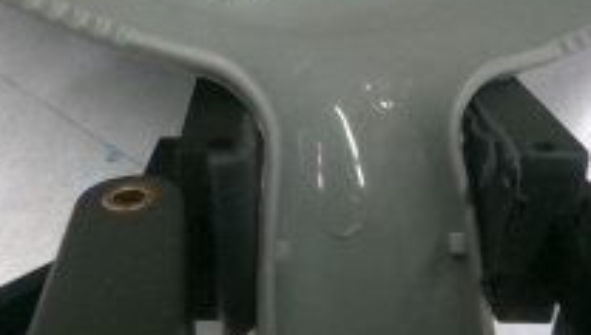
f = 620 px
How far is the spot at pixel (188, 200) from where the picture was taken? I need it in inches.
3.1 inches

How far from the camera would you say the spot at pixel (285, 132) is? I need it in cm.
9.0 centimetres

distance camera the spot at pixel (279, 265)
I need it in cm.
8.2 centimetres

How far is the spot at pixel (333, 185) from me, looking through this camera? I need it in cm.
8.6 centimetres

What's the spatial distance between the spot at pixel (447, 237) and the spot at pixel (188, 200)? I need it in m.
0.035 metres

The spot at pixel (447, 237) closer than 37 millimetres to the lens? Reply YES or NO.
NO

